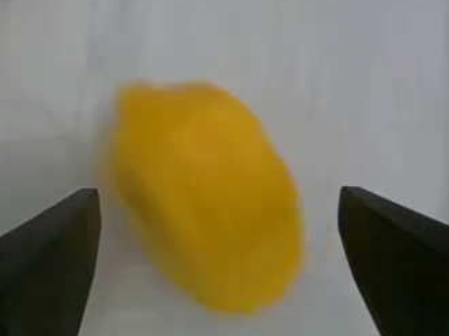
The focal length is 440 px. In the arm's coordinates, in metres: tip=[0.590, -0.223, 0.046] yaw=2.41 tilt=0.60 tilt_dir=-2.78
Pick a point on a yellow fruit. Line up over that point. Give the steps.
Yellow fruit: at (203, 181)
Where the gripper would land: (217, 203)
Gap right in the picture ≈ -0.005 m
Gap up in the picture ≈ 0.005 m
Picture right, in the arm's axes = (cos(yaw), sin(yaw)) = (cos(2.41), sin(2.41)) = (-0.744, 0.668)
Picture up, in the arm's axes = (-sin(yaw), cos(yaw)) = (-0.668, -0.744)
Move = gap right * picture right + gap up * picture up = -0.005 * (-0.744, 0.668) + 0.005 * (-0.668, -0.744) = (0.000, -0.007) m
Goal = tip + move = (0.590, -0.223) + (0.000, -0.007) = (0.590, -0.230) m
Length of the move = sqrt(0.000^2 + (-0.007)^2) = 0.007 m
Lined up to begin with (within 0.02 m)? 0.007 < 0.02, so yes
